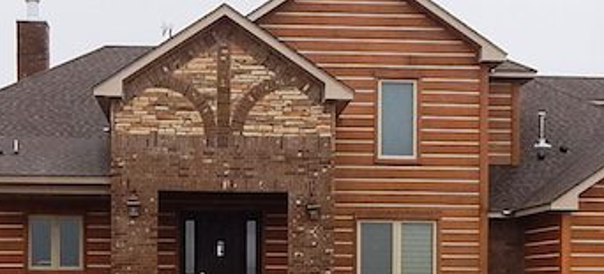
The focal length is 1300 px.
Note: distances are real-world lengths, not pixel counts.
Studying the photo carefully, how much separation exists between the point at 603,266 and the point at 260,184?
7002 millimetres

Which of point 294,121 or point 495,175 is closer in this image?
point 294,121

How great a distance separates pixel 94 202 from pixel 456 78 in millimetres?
7973

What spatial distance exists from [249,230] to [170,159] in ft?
12.2

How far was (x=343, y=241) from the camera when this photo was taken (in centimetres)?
2689

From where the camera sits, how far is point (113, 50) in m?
33.5

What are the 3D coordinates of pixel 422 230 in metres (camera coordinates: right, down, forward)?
(2.53, 1.96, 27.27)

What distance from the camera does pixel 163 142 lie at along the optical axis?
24.2 m

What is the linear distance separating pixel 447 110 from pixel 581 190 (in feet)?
11.5

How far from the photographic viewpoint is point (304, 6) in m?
27.2

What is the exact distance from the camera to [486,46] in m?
27.1

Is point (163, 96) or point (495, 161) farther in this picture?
point (495, 161)

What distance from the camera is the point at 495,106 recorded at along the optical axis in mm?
29200

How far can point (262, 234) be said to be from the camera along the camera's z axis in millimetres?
26823

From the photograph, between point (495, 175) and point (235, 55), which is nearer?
point (235, 55)

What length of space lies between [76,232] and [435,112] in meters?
7.90

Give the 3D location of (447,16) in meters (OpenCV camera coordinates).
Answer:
(3.01, -2.48, 27.03)

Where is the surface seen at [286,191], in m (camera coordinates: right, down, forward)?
(-0.28, 1.03, 24.46)

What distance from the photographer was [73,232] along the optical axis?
88.7 ft

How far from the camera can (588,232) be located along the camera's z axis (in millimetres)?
25642

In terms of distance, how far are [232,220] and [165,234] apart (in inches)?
60.0
